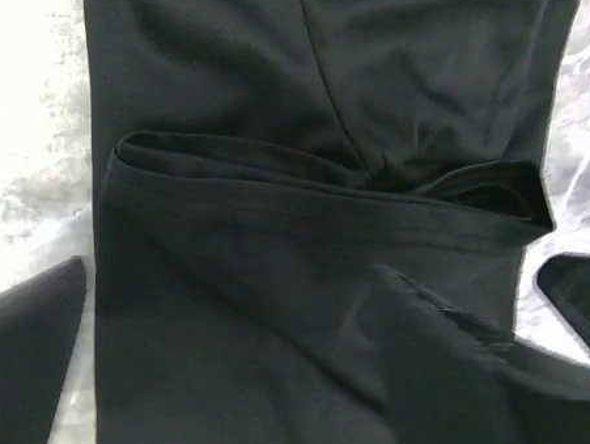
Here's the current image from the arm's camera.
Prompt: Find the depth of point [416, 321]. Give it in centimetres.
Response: roughly 11.5 centimetres

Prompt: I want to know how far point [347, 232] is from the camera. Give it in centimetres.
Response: roughly 19.7 centimetres

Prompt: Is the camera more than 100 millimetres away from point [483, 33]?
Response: yes

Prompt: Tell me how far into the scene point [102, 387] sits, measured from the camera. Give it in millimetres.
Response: roughly 196 millimetres

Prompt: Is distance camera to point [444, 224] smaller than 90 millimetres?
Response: no

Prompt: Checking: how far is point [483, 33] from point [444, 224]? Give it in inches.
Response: roughly 3.3 inches

